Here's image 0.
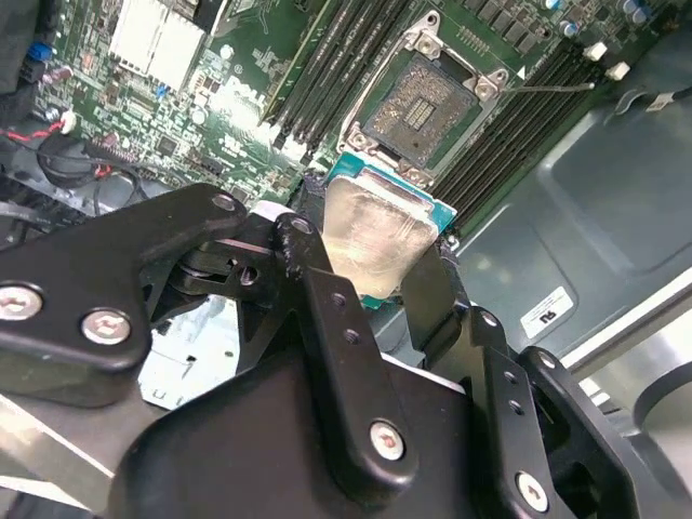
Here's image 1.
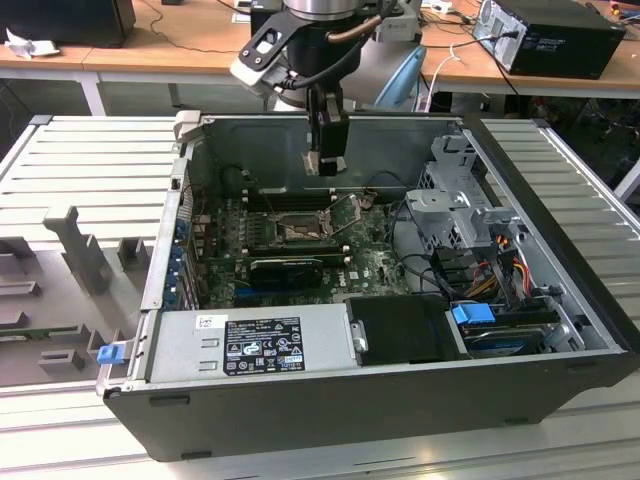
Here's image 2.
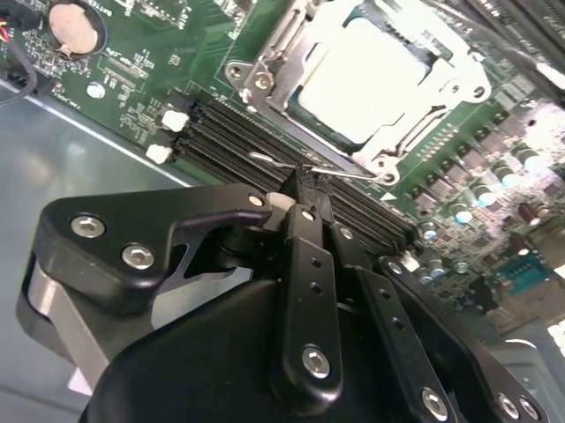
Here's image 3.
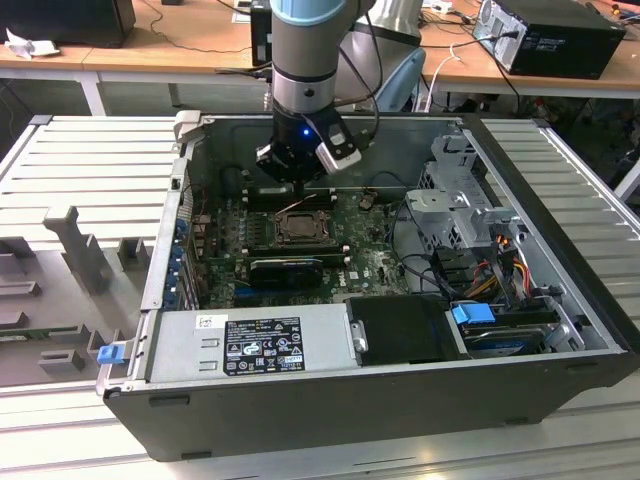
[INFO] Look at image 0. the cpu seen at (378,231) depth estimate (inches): 5.8
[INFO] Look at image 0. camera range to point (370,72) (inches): 10.4
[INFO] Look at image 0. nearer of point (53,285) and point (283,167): point (53,285)
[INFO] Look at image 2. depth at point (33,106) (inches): 6.5
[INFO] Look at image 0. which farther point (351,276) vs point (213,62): point (213,62)
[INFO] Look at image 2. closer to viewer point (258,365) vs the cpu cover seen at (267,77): point (258,365)
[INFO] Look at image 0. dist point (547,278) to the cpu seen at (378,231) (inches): 5.7
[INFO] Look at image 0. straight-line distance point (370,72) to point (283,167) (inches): 3.4
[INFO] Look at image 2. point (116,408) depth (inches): 1.9
